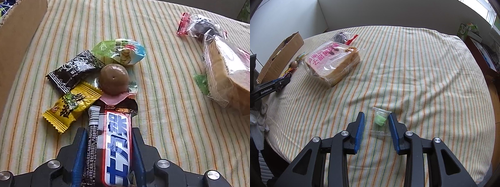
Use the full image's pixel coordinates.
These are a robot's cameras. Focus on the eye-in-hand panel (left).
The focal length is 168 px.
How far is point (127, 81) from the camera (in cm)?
14.0
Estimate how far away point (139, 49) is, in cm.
15.5
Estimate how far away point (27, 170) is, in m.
0.100
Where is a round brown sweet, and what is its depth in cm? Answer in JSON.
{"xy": [113, 77], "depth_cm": 13.6}
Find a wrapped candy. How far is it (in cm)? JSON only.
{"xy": [201, 28], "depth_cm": 18.9}
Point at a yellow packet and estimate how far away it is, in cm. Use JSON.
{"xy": [72, 105], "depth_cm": 12.7}
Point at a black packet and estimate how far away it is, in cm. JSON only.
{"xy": [74, 69], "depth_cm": 14.3}
